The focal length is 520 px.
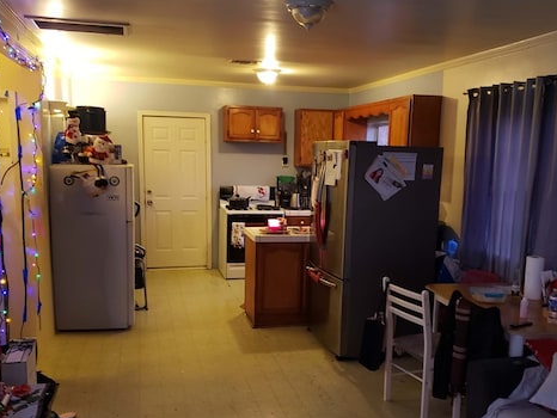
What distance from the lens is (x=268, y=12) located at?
3.15 meters

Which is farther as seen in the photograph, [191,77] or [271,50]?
[191,77]

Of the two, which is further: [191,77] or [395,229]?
[191,77]

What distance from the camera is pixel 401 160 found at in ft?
12.3

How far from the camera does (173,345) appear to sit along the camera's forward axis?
162 inches

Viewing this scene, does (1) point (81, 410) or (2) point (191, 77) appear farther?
(2) point (191, 77)

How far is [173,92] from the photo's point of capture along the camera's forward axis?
21.0ft

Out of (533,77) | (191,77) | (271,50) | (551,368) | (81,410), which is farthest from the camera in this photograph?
(191,77)

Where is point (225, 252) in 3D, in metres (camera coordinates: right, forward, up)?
(-0.63, 6.21, -0.52)

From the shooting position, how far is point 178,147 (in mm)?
6513

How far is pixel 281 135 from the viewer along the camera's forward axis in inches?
263

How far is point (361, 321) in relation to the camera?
3830mm

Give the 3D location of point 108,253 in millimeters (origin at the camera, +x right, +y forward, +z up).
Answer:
(-1398, 4293, -370)

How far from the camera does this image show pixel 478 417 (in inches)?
93.3

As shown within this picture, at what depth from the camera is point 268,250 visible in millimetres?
4472

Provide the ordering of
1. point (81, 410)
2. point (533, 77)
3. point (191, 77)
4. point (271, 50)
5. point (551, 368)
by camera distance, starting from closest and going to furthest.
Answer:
1. point (551, 368)
2. point (81, 410)
3. point (533, 77)
4. point (271, 50)
5. point (191, 77)

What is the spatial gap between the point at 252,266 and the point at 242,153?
242cm

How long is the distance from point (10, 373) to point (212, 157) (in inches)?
178

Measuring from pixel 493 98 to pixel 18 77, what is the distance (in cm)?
334

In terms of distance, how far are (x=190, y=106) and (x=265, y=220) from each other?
66.2 inches

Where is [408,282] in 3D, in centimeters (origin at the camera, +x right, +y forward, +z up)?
(97, 387, -55)

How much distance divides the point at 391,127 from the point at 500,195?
1.52 m

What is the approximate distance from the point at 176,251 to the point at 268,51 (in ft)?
10.3
